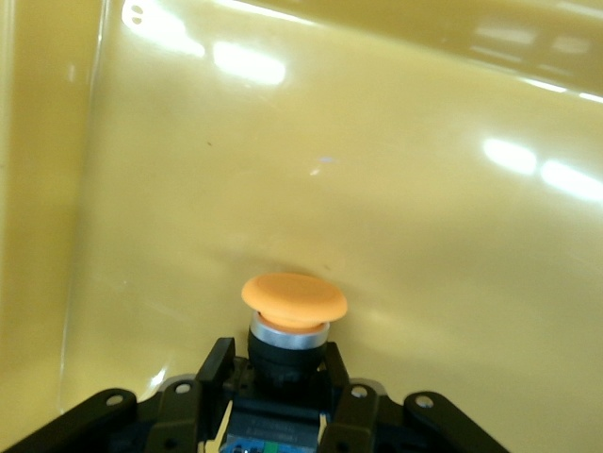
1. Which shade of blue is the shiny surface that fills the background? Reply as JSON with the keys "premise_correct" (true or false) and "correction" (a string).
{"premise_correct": false, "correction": "The shiny background surface is yellow, not blue."}
2. what is distance of the spot at pixel (474, 296) to the camera
Use cm.
16.7
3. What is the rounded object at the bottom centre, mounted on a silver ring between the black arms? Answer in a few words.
An orange suction-cup-like tip
4. What is the distance between the camera and the spot at pixel (376, 414) in cm?
10.7
5. Estimate the camera's range to the point at (293, 322). Use cm.
13.2
6. How far off is the spot at pixel (529, 18) from the point at (293, 322) in cm?
14.1
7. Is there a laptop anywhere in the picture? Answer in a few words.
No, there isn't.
